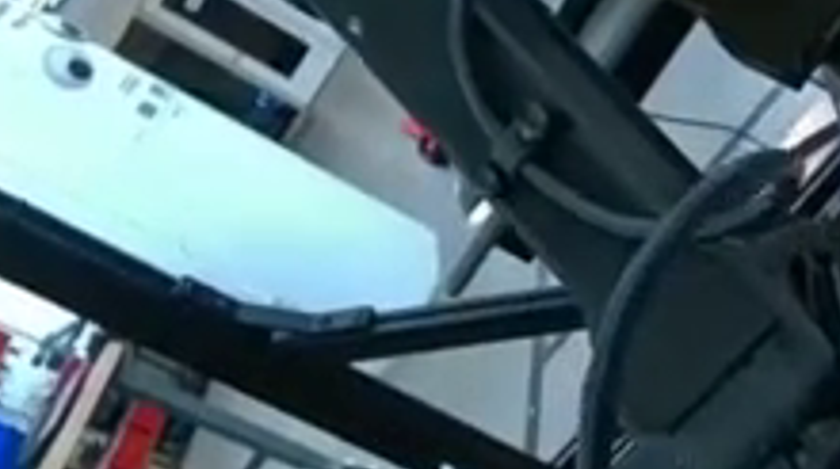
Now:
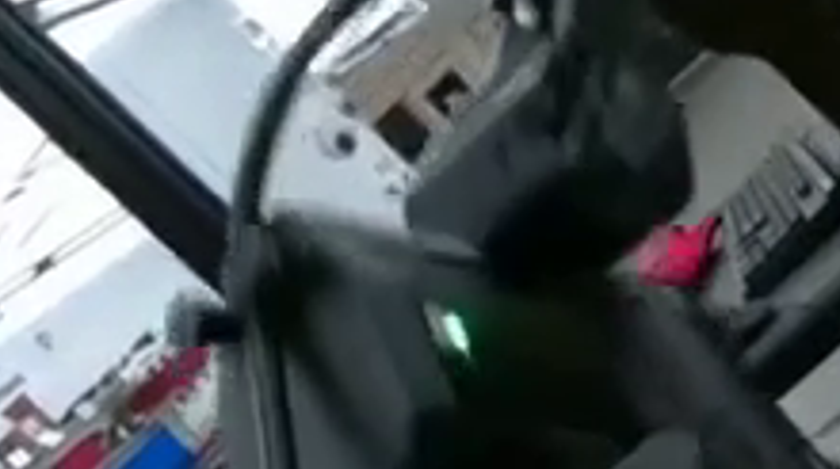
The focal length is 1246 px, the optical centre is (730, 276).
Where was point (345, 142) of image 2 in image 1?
[80, 69]
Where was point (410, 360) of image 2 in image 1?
moved
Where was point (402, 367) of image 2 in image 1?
moved
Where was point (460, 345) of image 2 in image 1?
moved
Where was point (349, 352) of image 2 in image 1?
moved
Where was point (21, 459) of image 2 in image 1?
out of view
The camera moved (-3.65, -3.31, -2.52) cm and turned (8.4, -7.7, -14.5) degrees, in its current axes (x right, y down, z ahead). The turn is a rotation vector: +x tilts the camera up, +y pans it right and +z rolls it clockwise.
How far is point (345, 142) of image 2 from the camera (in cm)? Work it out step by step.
Match in image 1: (80, 69)
Lens distortion: small
With the camera's turn undone = (80, 69) rotated by (-8.4, 7.7, 14.5) degrees = (333, 134)
Shift in x = 333 - 345 = -12 px
Pixels from centre = 333 - 730 = -397 px
Depth = (focal length · move right - pixels from centre · move ahead) / shift = (1246 · (-3.65) - (-397) · (-2.52)) / (-12) = (-4547.9 - 1000.44) / (-12) = -5548.34 / (-12) = 462.4 cm
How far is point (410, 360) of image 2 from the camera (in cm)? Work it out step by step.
Match in image 1: it moved, so can't triangulate
Estimated depth ≈ 24.1 cm
